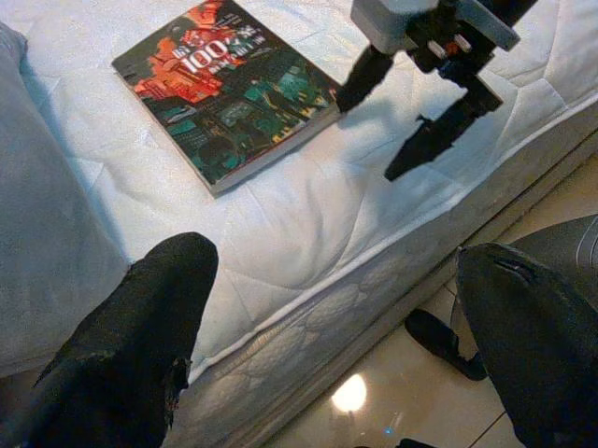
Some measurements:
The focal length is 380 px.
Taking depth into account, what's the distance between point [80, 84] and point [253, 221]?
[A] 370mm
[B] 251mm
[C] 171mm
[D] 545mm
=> [B] 251mm
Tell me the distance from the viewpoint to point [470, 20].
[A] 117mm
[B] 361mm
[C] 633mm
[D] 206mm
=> [D] 206mm
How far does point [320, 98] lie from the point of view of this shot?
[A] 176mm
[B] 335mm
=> [B] 335mm
